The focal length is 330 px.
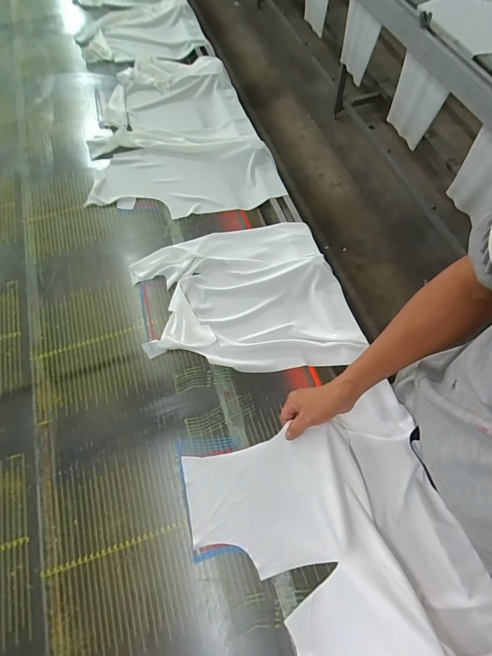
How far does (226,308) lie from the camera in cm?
72.8

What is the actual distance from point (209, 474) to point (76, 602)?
0.277 meters

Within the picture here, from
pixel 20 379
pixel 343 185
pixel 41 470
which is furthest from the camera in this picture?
pixel 343 185

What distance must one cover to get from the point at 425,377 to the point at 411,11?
1370mm

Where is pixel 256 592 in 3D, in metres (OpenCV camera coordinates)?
(0.017, 0.415, 0.516)

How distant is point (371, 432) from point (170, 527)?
1.265 feet

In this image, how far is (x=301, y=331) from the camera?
2.249 feet

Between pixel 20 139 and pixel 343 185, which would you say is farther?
pixel 343 185

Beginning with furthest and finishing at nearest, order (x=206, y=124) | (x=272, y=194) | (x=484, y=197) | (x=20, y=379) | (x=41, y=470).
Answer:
1. (x=484, y=197)
2. (x=206, y=124)
3. (x=272, y=194)
4. (x=20, y=379)
5. (x=41, y=470)

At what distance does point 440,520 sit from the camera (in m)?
0.521

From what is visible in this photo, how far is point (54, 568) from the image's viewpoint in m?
0.540

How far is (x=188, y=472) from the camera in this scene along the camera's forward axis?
0.590 meters

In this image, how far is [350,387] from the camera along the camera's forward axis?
507 mm

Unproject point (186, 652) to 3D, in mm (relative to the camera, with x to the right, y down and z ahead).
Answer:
(-89, 479, 486)

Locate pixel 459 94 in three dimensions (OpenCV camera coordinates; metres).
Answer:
(0.636, -0.694, 0.978)

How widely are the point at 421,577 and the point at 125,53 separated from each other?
162.3 cm

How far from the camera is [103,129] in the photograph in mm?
981

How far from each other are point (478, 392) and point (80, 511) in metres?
0.630

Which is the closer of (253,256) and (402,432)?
(402,432)

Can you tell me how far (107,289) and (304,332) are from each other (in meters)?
0.457

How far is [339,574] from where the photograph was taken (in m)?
0.496

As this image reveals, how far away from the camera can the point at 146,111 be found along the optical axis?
39.38 inches

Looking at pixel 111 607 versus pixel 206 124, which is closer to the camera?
pixel 111 607
